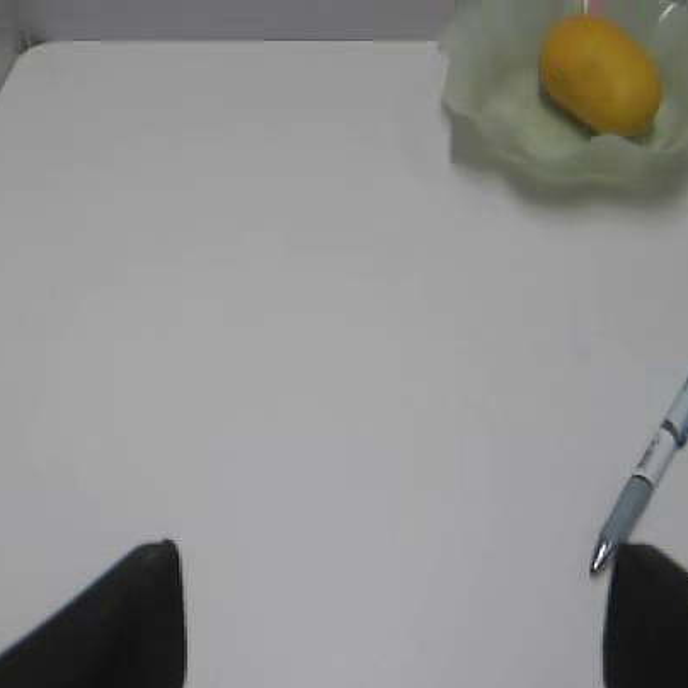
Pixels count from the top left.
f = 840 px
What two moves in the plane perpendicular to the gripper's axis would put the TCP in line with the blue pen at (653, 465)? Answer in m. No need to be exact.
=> Right by 0.13 meters, down by 0.11 meters.
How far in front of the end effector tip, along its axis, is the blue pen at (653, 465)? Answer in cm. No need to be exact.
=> About 27 centimeters.
